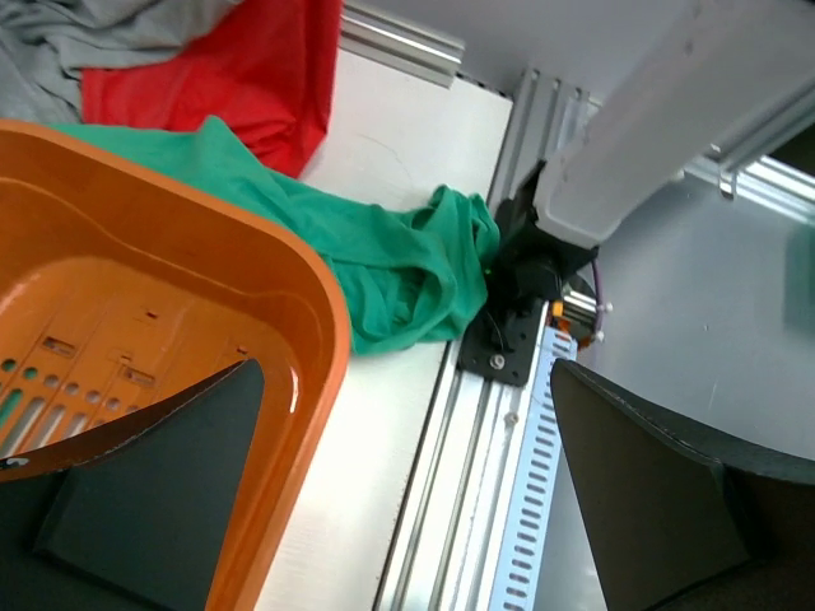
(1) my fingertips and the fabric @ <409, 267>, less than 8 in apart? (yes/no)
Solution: No.
